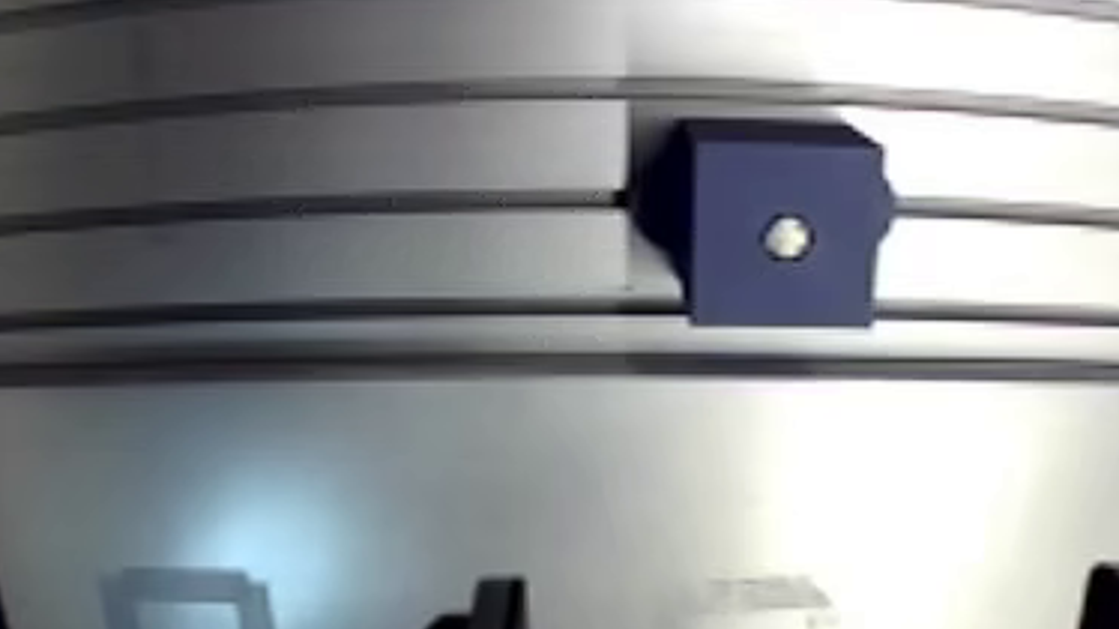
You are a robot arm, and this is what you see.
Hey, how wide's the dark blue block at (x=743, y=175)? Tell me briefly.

The dark blue block at (x=743, y=175) has a width of 8 centimeters.

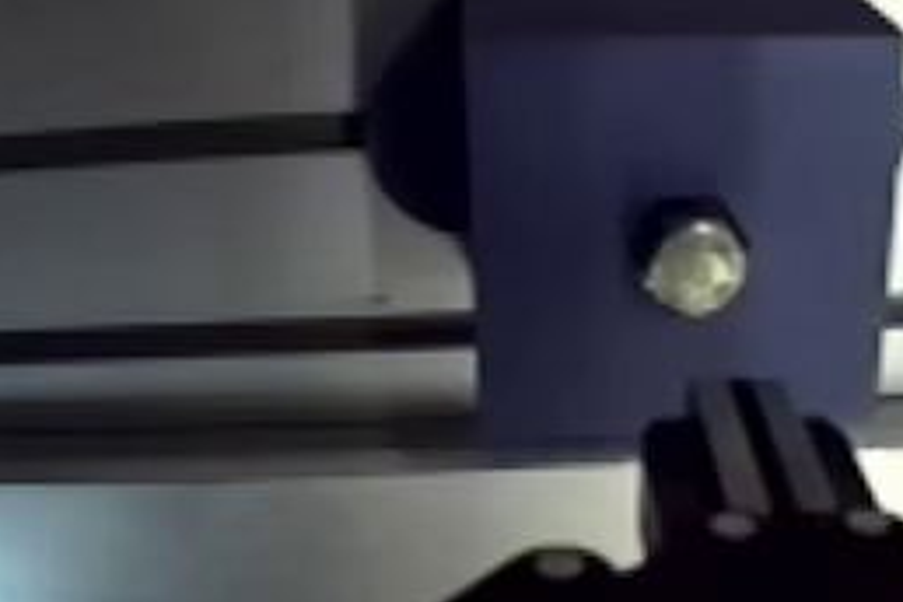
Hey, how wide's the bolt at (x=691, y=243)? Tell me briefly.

The bolt at (x=691, y=243) has a width of 2 centimeters.

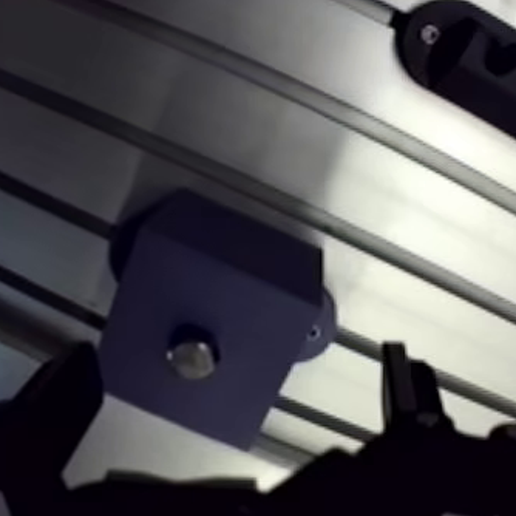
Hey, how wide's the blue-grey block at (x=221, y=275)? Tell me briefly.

The blue-grey block at (x=221, y=275) has a width of 7 centimeters.

